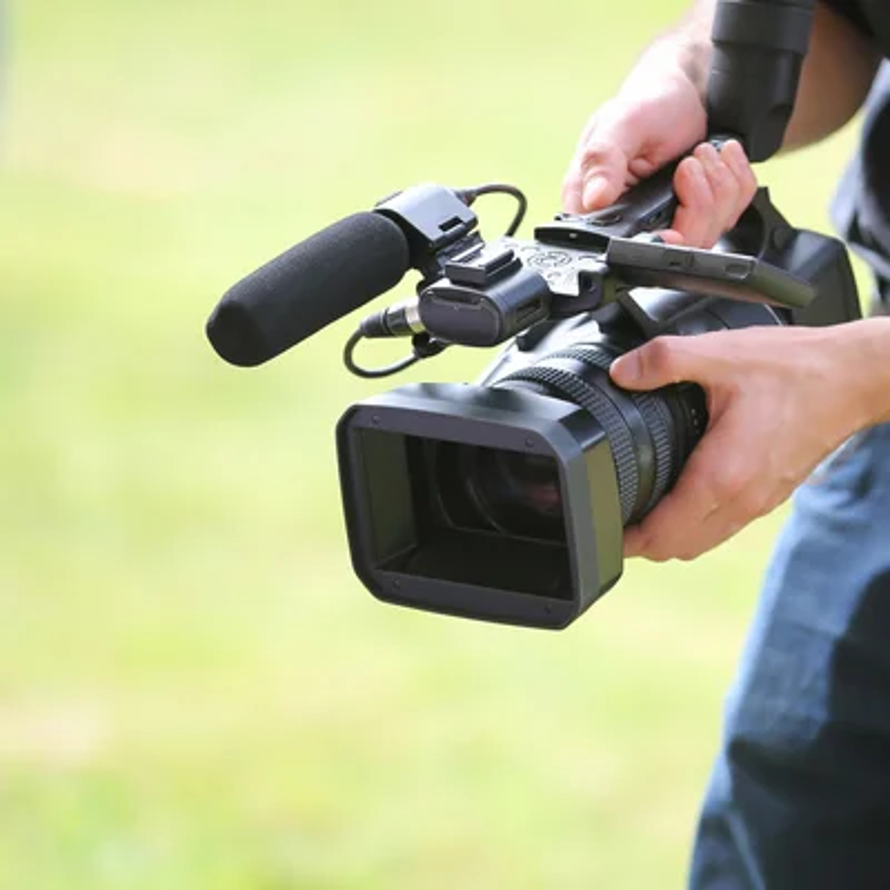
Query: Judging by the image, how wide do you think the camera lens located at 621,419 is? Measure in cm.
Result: 9.1 cm.
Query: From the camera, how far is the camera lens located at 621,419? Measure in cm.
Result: 165.8 cm.
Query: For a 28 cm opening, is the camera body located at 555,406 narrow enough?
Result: Yes.
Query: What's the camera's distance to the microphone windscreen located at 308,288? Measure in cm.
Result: 164.2 cm.
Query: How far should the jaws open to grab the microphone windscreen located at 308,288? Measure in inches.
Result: 1.6 in.
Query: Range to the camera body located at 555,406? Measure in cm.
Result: 162.5 cm.
